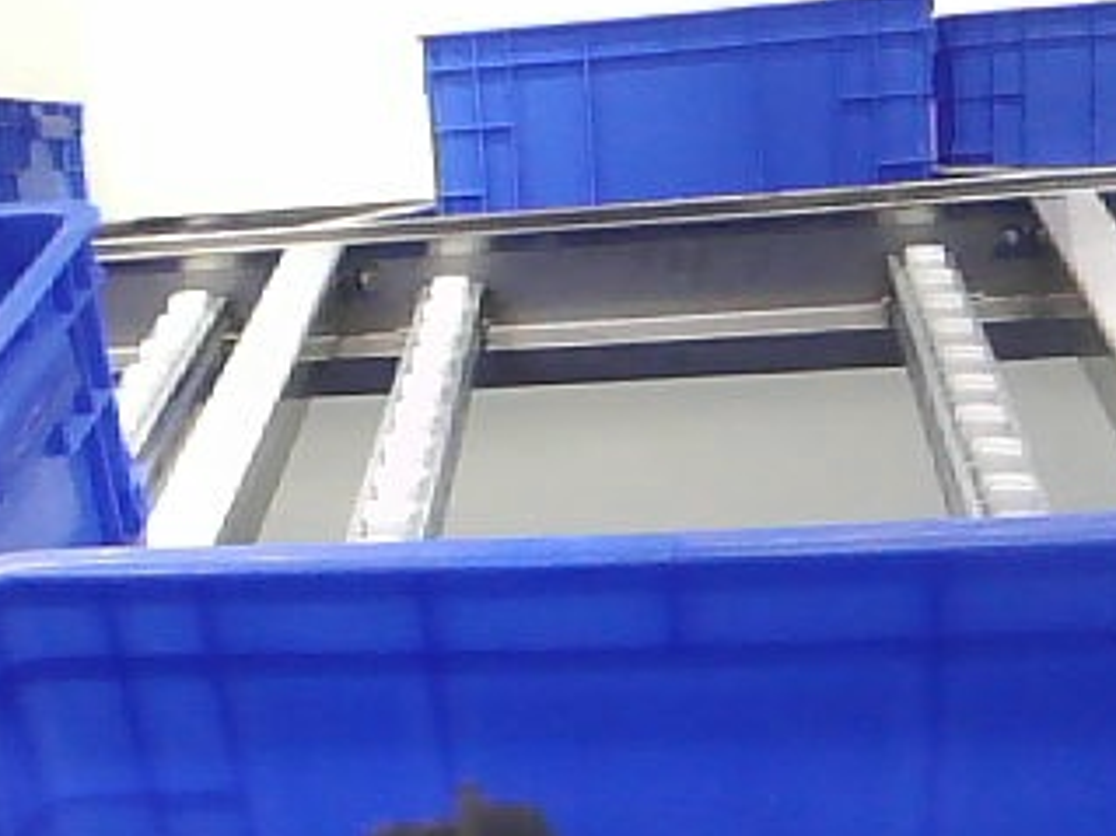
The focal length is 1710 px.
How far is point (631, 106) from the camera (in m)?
1.325
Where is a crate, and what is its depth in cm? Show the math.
Position in the image: (757, 96)
Edge pixels: (434, 126), (929, 85)
Apparent size = √((929 − 434)² + (126 − 85)²) = 497 px
Real size ≈ 37.8 cm
Depth = focal length × real size / apparent size = 1710 × 37.8 / 497 = 130.1 cm
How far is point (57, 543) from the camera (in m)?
0.699
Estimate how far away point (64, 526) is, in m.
0.706
